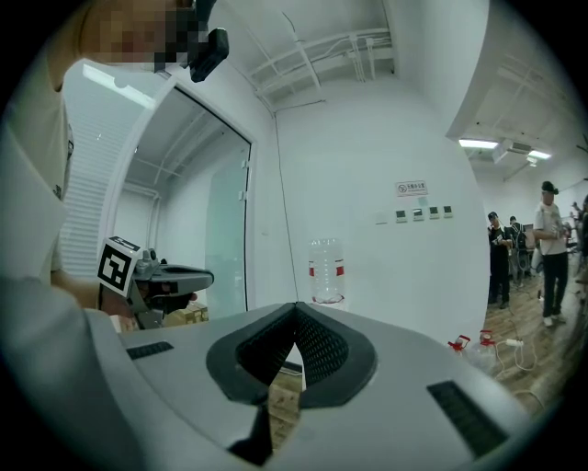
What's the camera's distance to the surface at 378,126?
99.4 cm
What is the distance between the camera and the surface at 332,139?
118.3 cm
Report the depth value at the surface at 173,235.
250.6 cm
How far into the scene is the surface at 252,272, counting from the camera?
111.7 cm
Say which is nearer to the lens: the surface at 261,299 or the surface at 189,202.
the surface at 261,299
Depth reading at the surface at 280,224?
131.1 cm
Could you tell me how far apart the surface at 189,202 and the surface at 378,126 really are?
308.8 cm
